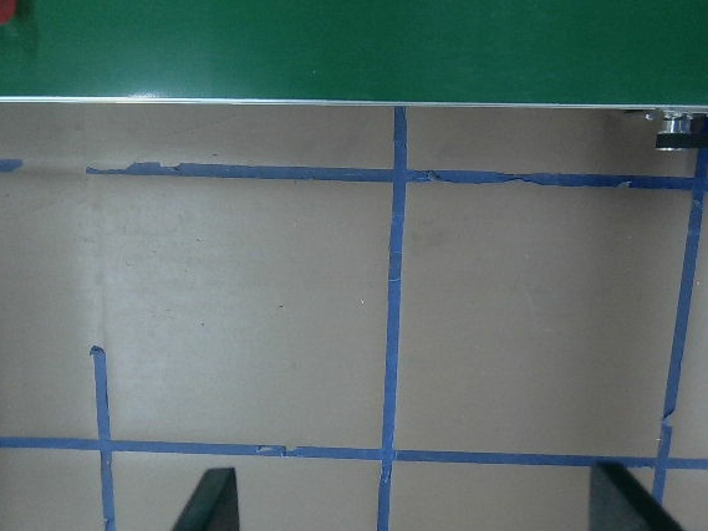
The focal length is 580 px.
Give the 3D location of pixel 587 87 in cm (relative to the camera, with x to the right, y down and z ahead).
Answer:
(15.2, -11.6, 36.9)

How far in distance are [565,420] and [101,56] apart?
1.482 ft

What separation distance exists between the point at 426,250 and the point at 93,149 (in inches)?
10.87

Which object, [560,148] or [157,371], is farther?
[157,371]

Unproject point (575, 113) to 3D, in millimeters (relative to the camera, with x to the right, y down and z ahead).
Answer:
(172, -118, 441)

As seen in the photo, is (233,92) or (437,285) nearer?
(233,92)

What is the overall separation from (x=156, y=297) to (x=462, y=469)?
30.0 cm

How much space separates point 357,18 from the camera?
369 mm

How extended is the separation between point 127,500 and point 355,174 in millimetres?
352

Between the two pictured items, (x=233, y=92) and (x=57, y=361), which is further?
(x=57, y=361)

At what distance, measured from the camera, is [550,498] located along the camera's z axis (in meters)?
0.50

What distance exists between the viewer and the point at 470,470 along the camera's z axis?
0.50 m

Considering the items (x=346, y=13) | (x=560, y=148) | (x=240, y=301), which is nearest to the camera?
(x=346, y=13)

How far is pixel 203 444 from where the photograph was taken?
505 millimetres

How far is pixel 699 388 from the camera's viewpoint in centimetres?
47.7

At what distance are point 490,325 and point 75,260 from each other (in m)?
0.35

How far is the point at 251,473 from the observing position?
508mm

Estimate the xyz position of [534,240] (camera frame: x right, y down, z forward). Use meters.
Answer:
(0.146, -0.020, 0.460)

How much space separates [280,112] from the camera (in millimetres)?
450

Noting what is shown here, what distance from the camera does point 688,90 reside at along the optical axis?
1.203 feet

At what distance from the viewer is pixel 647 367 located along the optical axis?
0.47 m

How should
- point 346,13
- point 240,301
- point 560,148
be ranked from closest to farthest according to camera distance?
point 346,13 → point 560,148 → point 240,301

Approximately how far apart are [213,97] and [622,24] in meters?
0.27
